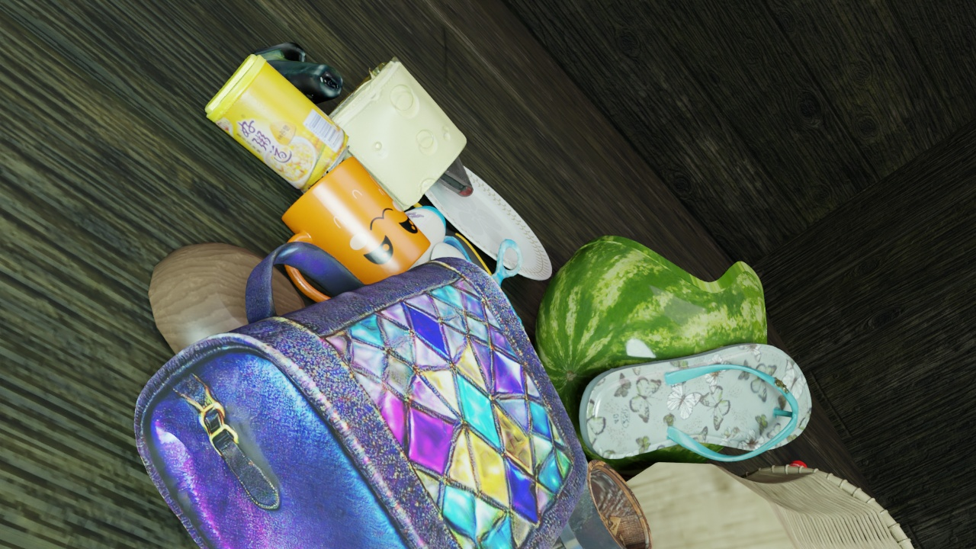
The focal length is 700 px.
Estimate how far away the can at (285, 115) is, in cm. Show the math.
Edges: (229, 78), (333, 167)
Real size: about 11.6 cm
Apparent size = sqrt((333 - 229)^2 + (167 - 78)^2) = 137 px
Depth = focal length * real size / apparent size = 700 * 11.6 / 137 = 59.3 cm
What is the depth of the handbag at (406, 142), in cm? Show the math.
Edges: (356, 89), (441, 177)
Real size: about 12.3 cm
Apparent size = sqrt((441 - 356)^2 + (177 - 89)^2) = 122 px
Depth = focal length * real size / apparent size = 700 * 12.3 / 122 = 70.6 cm
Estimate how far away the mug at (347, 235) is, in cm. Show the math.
Edges: (295, 285), (392, 199)
Real size: about 10.4 cm
Apparent size = sqrt((392 - 295)^2 + (285 - 199)^2) = 130 px
Depth = focal length * real size / apparent size = 700 * 10.4 / 130 = 56.0 cm
